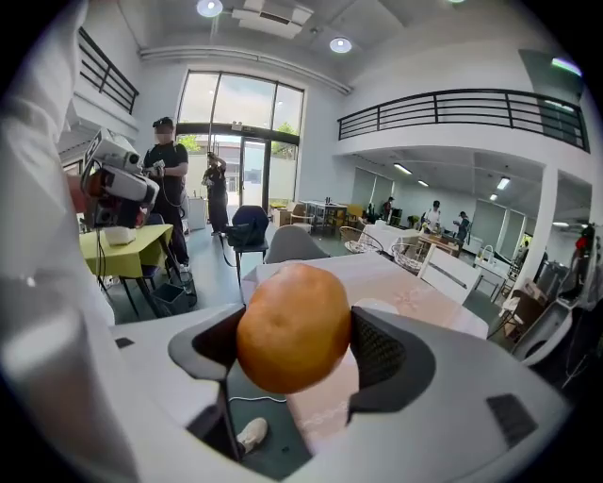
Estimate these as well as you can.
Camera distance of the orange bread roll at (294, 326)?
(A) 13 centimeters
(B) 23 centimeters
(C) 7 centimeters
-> (C)
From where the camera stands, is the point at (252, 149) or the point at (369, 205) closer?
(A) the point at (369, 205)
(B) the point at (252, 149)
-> (B)
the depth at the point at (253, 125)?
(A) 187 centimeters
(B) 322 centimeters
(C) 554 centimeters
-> (B)
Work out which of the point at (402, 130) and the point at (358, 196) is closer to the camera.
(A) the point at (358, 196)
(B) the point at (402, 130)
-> (B)
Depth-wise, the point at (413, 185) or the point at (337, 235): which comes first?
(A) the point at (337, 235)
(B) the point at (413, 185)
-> (A)
